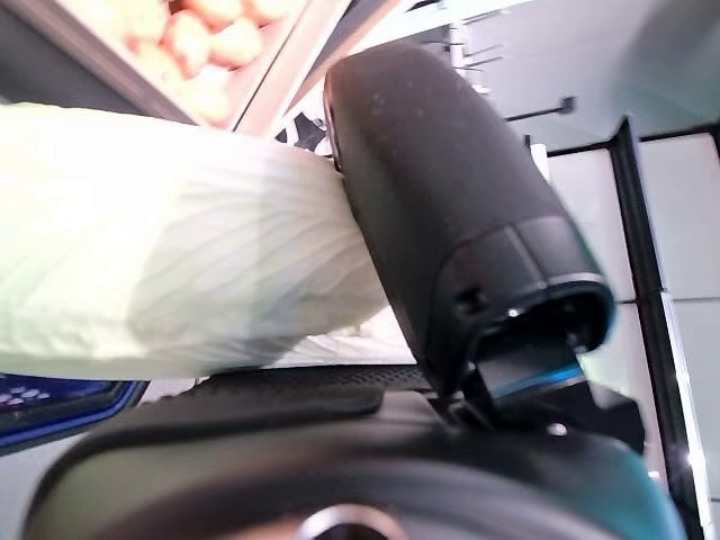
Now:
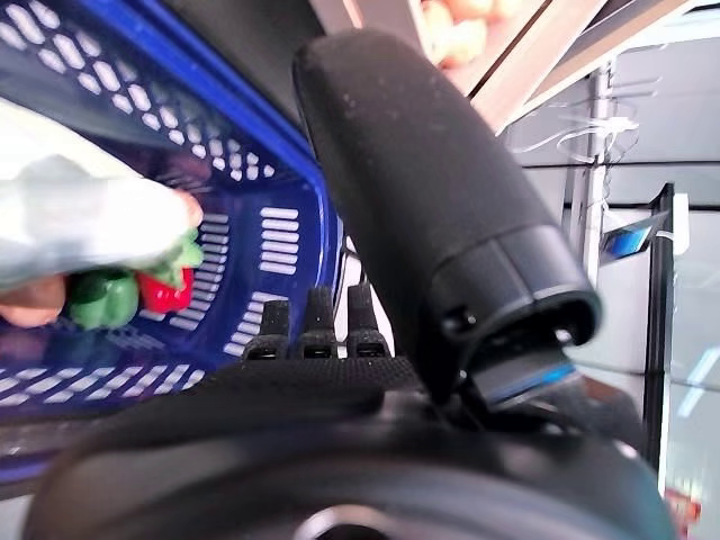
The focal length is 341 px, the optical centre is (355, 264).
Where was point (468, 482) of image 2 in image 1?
on the gripper
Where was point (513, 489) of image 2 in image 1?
on the gripper
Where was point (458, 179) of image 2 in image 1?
on the gripper
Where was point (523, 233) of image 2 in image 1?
on the gripper
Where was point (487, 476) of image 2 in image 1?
on the gripper
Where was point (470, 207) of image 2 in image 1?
on the gripper
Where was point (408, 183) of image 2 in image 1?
on the gripper
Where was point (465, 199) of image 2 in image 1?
on the gripper
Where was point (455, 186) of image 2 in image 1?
on the gripper
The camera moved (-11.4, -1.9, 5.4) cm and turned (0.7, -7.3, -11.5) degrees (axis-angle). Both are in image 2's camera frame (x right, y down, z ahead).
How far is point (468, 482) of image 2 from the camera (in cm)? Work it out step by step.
Match in image 1: it moves with the camera, so can't triangulate
Depth by eye: about 5.0 cm
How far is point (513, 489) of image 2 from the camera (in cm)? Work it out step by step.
Match in image 1: it moves with the camera, so can't triangulate
Depth by eye: about 4.9 cm
